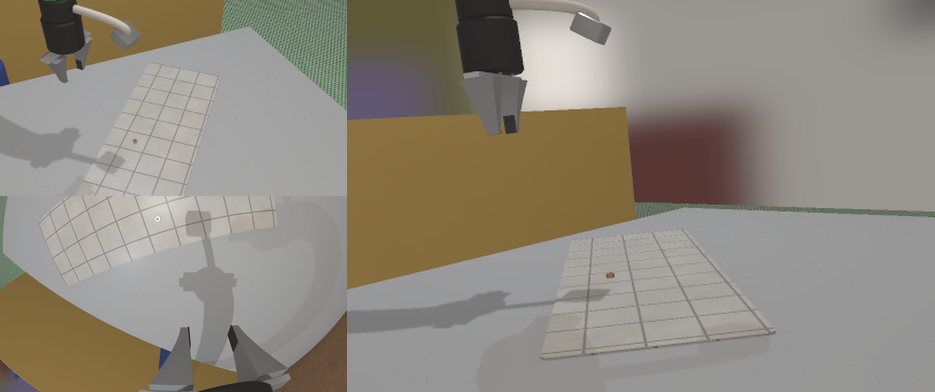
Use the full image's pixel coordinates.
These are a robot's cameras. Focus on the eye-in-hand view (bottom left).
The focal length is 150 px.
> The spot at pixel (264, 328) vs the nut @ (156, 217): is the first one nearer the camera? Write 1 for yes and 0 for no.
0
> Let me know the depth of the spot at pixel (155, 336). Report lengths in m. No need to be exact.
0.43 m
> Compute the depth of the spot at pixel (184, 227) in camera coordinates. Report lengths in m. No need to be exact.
0.27 m
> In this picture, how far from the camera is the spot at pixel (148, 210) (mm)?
255 mm
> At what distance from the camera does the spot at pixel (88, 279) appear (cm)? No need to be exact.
34 cm
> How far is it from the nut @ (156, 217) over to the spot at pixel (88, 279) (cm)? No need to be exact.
23 cm
